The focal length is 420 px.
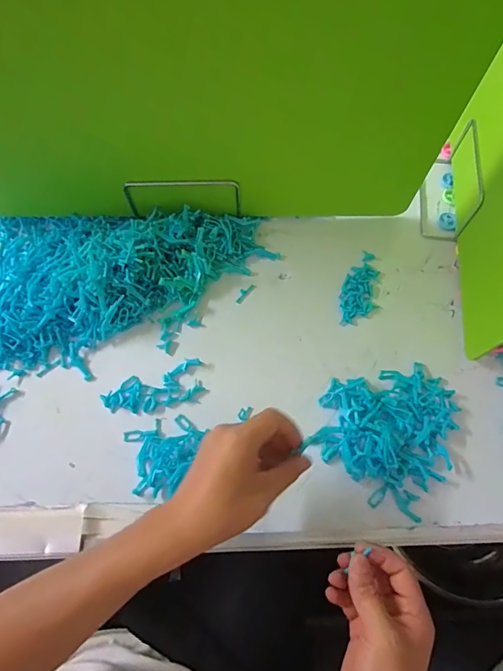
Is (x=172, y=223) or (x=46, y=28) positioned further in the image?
(x=172, y=223)

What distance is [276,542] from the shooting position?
45.7cm

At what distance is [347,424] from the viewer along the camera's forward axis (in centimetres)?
49.2

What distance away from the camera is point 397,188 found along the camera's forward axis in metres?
0.579

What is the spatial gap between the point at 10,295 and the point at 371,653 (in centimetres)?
54.1

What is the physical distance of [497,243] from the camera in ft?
1.556

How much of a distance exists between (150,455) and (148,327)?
0.159m

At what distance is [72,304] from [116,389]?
0.121 metres

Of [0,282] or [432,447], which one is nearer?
[432,447]

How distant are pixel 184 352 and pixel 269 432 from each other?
0.202m

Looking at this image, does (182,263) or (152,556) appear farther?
(182,263)

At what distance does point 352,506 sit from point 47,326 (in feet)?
1.383

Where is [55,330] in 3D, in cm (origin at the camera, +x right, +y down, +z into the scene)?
(-24.5, -0.7, 53.4)

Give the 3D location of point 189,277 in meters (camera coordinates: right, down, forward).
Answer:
(-0.081, -0.076, 0.551)

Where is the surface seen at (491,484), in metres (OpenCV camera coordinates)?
(0.276, 0.171, 0.479)

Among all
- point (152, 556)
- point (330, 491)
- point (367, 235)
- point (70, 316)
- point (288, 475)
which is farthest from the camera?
point (367, 235)

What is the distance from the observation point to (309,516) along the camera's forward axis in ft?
1.529

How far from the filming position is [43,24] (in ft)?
1.371

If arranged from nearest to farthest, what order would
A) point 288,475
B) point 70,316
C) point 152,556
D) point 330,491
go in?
point 152,556 < point 288,475 < point 330,491 < point 70,316

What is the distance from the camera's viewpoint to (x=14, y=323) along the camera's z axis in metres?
0.523

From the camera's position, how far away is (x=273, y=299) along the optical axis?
567 mm

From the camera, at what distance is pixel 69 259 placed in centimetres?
53.9

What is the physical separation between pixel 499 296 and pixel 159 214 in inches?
17.13
